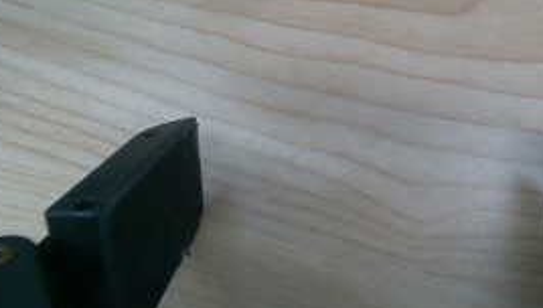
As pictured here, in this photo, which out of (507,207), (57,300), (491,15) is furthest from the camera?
(491,15)

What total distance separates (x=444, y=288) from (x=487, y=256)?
0.012 metres

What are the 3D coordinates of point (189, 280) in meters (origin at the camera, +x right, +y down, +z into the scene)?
(-0.017, 0.027, 0.101)

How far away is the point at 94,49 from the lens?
13.1cm

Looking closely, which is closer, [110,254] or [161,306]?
[110,254]

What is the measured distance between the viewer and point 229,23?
129mm

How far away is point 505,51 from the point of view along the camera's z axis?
113 mm

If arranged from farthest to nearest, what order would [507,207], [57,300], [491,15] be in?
[491,15], [507,207], [57,300]

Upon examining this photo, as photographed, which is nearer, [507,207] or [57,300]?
[57,300]

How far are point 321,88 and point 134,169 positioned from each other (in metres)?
0.060

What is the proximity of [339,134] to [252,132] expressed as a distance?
0.072 feet

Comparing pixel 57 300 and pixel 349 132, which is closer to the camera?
pixel 57 300

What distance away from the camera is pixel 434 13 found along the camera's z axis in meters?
0.121

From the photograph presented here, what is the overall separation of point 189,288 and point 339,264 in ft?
0.107

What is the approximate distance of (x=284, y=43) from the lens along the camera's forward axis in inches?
4.86

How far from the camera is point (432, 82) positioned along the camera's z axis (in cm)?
11.2

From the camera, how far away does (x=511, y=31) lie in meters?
0.115

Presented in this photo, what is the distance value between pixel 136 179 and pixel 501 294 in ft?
0.249

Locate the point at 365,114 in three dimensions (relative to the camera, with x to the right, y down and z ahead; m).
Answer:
(0.024, -0.010, 0.111)

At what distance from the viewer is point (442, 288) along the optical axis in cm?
9.2

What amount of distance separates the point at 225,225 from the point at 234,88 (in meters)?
0.037

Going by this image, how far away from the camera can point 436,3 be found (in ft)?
0.402

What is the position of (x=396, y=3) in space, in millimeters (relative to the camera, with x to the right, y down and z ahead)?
(37, -45, 124)
